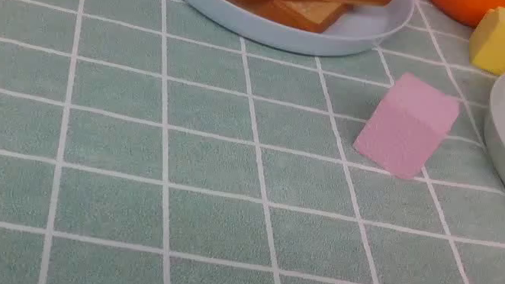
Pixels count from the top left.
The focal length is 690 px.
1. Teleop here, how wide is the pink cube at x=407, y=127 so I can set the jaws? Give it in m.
0.035 meters
